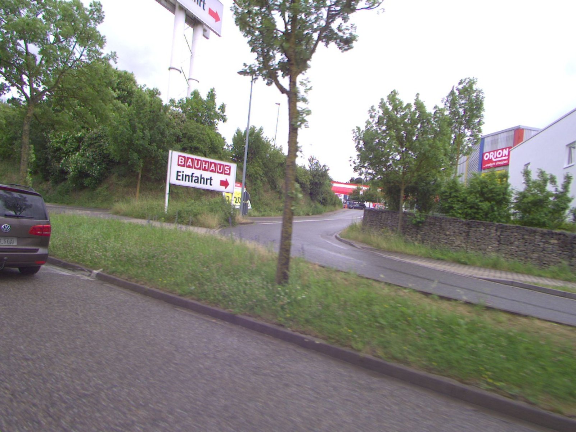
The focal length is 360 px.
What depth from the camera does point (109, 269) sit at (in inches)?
285

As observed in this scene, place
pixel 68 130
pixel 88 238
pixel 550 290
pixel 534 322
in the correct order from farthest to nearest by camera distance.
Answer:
pixel 68 130
pixel 88 238
pixel 550 290
pixel 534 322

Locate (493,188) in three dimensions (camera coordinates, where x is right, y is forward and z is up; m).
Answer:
(7.70, 13.44, 0.98)

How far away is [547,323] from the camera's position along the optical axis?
4.62 metres

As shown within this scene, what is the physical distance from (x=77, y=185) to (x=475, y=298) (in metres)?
28.9

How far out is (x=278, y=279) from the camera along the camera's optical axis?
19.8 feet

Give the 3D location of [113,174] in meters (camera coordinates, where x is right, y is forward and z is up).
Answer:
(-13.29, 26.91, 3.05)

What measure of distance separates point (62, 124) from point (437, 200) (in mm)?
15961

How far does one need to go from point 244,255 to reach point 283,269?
6.13ft

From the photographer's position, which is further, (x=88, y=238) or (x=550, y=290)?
(x=88, y=238)

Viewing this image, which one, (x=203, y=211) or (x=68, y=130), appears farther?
(x=203, y=211)

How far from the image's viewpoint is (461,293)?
5800mm

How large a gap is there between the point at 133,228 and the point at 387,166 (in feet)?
33.2

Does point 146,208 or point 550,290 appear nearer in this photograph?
point 550,290

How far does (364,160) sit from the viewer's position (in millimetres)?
14705

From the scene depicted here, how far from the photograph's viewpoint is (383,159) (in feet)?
54.5

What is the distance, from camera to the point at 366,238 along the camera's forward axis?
614 inches

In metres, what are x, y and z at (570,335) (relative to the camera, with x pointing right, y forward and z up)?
(3.46, 4.35, -1.41)

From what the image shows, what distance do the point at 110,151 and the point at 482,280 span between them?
2241 cm

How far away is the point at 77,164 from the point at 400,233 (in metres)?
23.9

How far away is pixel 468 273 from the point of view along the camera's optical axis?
9732mm

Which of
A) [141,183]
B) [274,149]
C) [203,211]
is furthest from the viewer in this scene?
[274,149]

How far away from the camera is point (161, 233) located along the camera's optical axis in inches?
401
